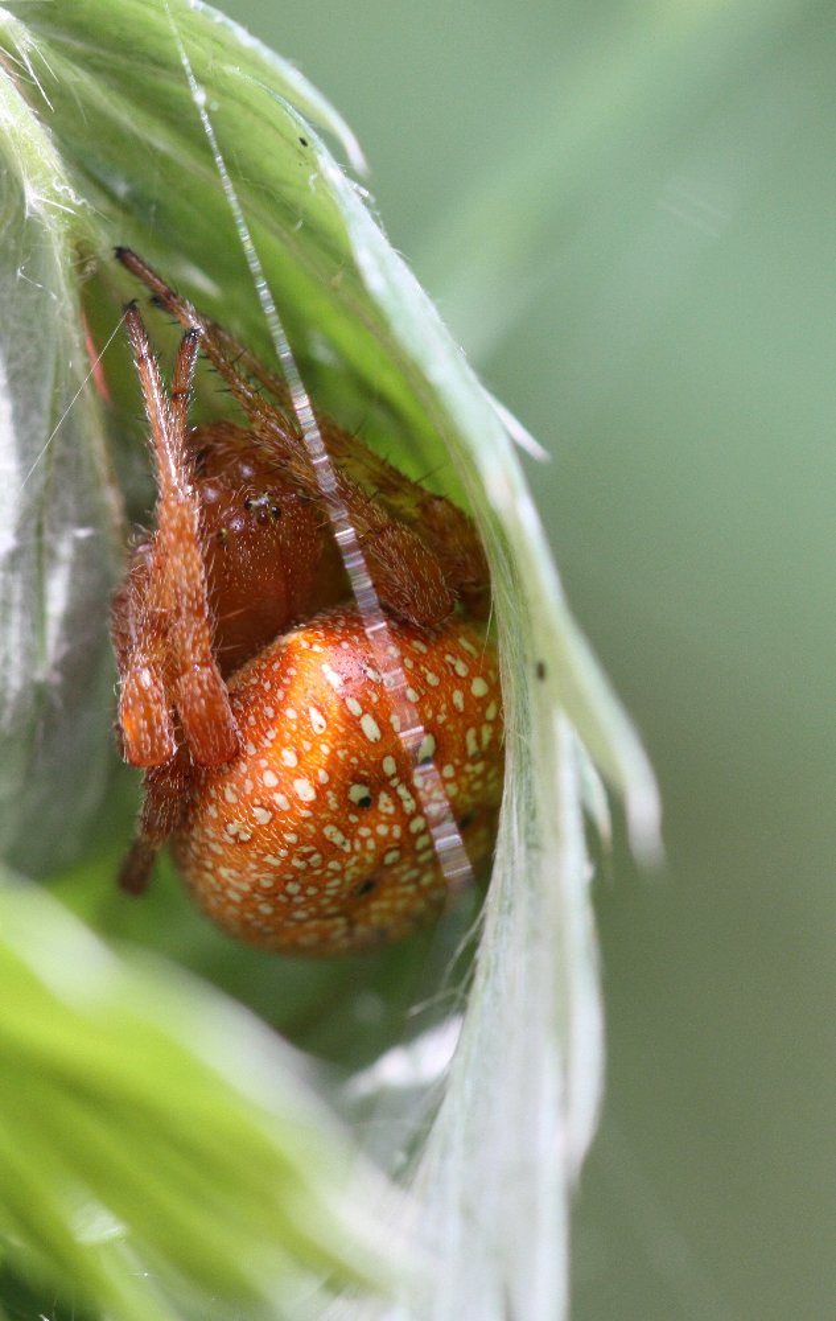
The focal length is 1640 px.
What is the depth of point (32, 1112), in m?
0.02
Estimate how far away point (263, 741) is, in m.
0.04
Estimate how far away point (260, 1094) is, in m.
0.02
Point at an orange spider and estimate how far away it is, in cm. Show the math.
Pixel: (297, 671)
Edges: (134, 254), (361, 946)
Size in the image = √((361 - 134)² + (946 - 254)²) = 728 px
True size ≈ 1.6 cm
Depth = focal length · true size / size in the image = 1640 · 1.6 / 728 = 3.6 cm
